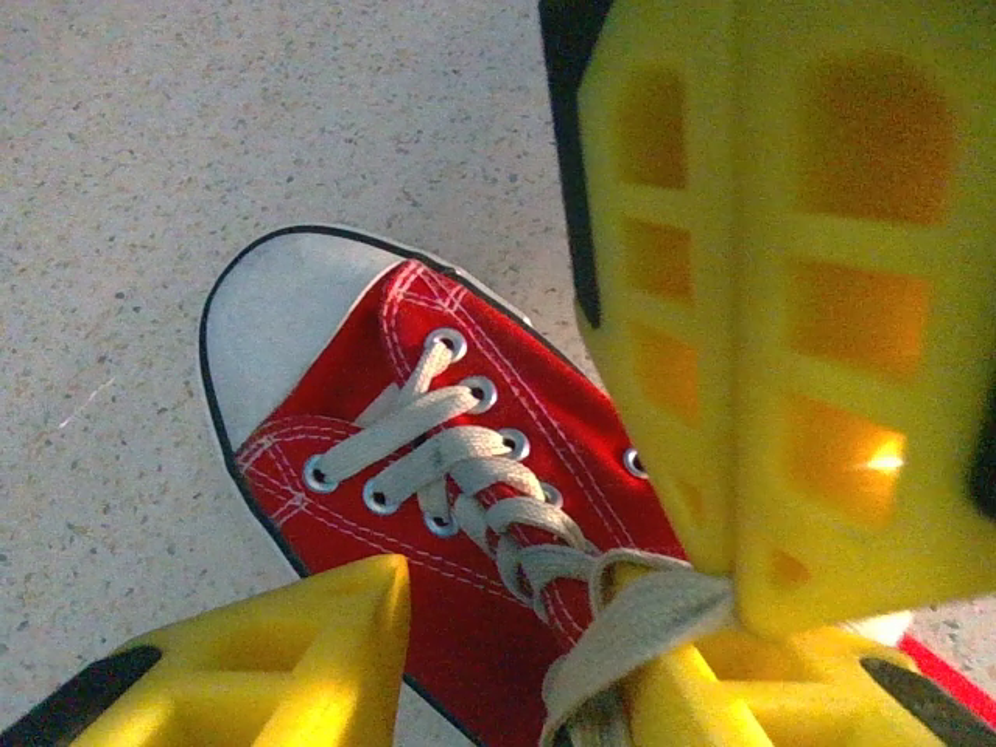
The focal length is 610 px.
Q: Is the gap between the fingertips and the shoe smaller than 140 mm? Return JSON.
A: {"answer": true}
